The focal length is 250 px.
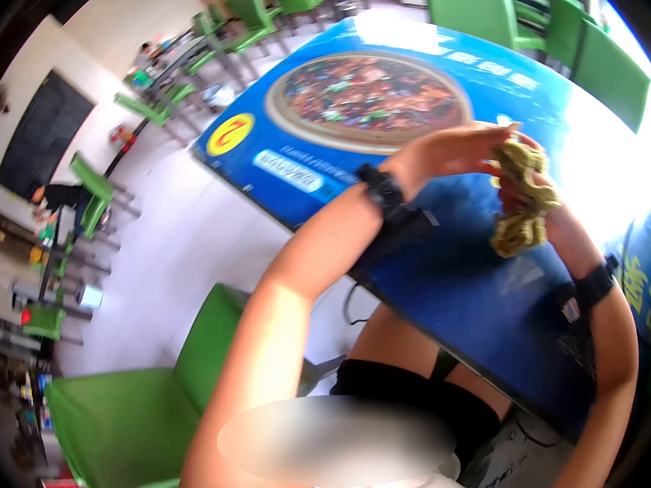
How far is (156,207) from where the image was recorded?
175.2 centimetres

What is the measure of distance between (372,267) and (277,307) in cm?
11.9

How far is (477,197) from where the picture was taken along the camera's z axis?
286mm

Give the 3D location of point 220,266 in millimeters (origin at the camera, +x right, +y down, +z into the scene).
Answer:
(-679, 142, 1519)

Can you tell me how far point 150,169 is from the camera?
6.482 ft

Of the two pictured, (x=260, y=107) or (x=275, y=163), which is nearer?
(x=275, y=163)

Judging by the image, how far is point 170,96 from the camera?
1.705 meters

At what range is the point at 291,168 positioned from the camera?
15.56 inches

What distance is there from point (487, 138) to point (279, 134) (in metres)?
0.360

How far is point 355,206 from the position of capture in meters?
0.257

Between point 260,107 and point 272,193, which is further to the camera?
point 260,107

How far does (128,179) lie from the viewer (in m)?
2.113

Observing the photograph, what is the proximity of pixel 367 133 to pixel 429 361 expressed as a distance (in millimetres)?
461

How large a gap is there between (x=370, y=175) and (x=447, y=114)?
233 millimetres

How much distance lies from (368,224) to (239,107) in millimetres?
491

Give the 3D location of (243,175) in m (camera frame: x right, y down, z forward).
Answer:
(-0.148, -0.126, 0.430)

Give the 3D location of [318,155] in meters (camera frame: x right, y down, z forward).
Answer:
(-0.010, -0.142, 0.387)

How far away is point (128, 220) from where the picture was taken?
1.928 meters

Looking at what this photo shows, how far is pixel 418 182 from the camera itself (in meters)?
0.268

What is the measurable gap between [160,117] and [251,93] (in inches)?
68.85
